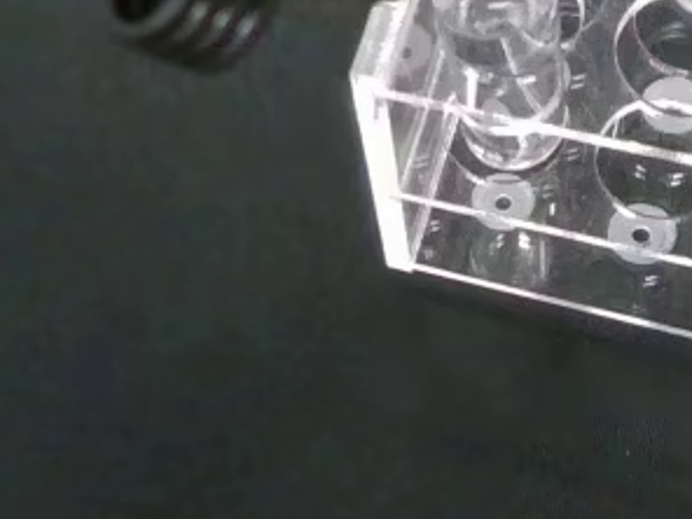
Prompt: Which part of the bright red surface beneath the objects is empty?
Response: The surface is not red; it is dark grey.

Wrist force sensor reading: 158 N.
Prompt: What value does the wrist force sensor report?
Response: 158 N.

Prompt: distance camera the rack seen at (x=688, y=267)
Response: 257 mm

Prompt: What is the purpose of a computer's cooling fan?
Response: A cooling fan moves air to carry heat away from the components and prevent overheating.

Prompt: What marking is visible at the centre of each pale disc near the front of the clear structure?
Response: Each pale disc has a small dark spot at its centre.

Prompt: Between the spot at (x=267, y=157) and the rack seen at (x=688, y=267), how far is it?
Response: 79 mm

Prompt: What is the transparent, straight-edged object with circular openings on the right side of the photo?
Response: A clear tube rack.

